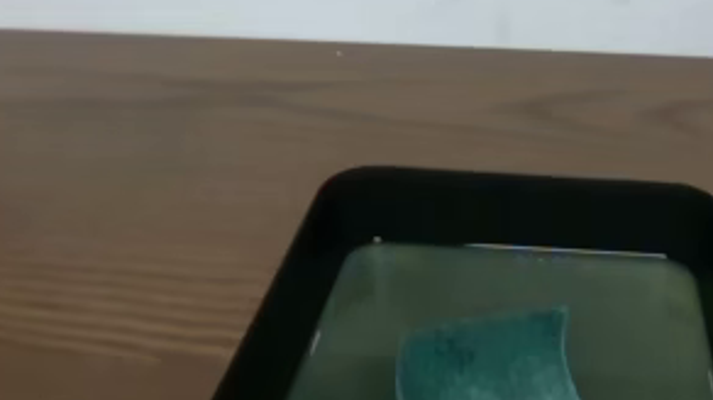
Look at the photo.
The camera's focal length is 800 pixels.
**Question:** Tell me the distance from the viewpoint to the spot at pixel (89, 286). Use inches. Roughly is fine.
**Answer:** 16

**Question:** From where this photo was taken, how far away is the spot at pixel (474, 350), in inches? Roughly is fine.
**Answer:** 11

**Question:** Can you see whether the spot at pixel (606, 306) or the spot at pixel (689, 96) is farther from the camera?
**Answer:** spot at pixel (689, 96)

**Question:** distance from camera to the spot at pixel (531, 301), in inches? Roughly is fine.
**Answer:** 14

